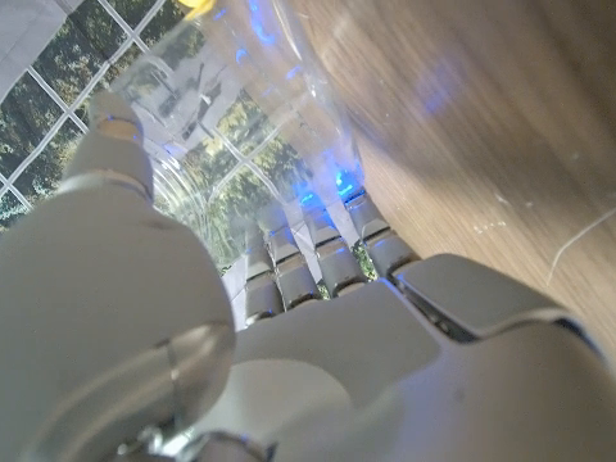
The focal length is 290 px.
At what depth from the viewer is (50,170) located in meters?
0.579

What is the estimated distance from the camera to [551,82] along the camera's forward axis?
7.3 cm

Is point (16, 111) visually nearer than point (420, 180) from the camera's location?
No

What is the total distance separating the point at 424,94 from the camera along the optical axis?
116 millimetres

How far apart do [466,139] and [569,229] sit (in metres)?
0.044

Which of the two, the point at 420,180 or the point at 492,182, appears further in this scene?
the point at 420,180

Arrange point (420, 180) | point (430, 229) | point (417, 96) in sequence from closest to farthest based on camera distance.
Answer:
point (417, 96), point (420, 180), point (430, 229)

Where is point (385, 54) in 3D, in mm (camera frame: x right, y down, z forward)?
(31, -66, 120)

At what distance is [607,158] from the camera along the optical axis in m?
0.074

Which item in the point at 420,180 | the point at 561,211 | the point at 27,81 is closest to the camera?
the point at 561,211

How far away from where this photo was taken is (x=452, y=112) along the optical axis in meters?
0.109

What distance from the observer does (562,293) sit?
0.129 metres

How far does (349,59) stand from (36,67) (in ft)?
2.447

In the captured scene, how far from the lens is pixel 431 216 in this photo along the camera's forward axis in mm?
196

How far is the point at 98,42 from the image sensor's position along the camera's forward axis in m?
0.567

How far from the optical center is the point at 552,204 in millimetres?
99

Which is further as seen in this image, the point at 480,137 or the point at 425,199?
the point at 425,199

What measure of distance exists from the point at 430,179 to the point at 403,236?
0.150 meters

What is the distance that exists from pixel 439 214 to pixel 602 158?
4.33 inches

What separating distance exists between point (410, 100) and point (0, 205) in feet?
2.718

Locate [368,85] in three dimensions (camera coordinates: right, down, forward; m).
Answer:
(0.030, -0.067, 0.148)

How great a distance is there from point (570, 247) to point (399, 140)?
8.6cm

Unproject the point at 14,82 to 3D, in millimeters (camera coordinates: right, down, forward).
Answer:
(-600, -278, 569)
